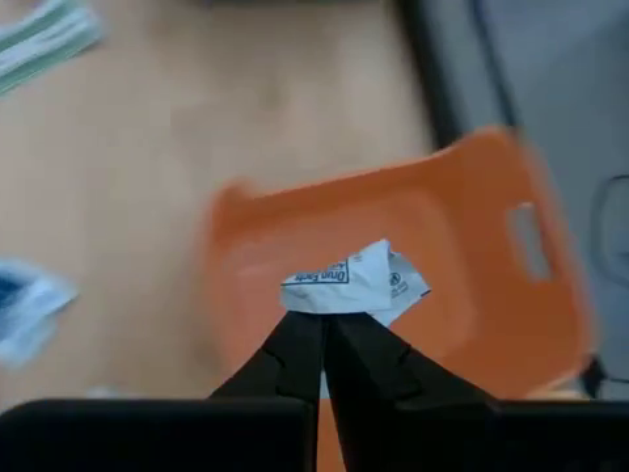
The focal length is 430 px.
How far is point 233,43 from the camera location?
11.14 inches

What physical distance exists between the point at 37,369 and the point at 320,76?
0.833ft

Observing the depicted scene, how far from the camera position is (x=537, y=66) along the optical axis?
5.160ft

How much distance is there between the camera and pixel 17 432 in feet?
0.107

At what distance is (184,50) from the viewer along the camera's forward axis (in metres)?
0.268

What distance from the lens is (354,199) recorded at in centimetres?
28.3

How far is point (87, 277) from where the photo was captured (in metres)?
0.217

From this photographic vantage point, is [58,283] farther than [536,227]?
No

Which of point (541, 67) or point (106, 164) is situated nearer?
point (106, 164)

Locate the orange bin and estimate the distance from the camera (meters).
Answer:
(433, 249), 0.308 meters

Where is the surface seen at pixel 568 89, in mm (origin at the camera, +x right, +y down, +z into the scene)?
(915, -531, 1615)

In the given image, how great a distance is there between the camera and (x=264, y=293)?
0.826 ft

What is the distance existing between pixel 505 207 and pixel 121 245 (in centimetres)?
23.1

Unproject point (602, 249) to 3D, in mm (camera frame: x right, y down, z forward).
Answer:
(1000, 48, 1562)

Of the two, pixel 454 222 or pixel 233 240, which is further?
pixel 454 222

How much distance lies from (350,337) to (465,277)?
0.824 feet

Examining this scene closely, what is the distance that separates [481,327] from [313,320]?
0.244 m

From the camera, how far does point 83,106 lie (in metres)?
0.235
